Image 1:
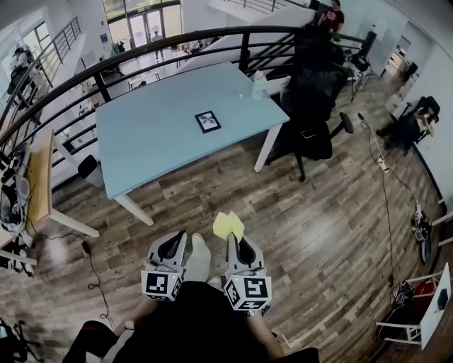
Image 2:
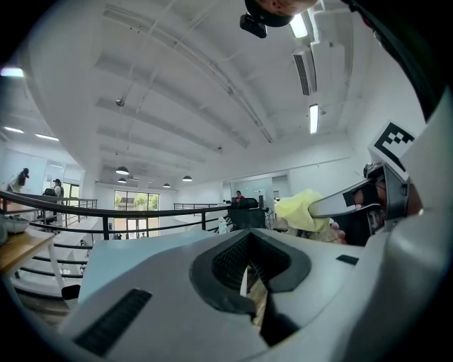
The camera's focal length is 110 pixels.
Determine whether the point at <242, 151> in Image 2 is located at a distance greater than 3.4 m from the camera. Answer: Yes
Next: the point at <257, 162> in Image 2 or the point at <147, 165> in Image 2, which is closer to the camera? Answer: The point at <257, 162> in Image 2
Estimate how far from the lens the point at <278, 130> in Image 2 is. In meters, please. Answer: 3.59 m
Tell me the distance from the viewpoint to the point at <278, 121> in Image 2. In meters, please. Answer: 3.15 m
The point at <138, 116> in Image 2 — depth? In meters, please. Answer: 2.72 m
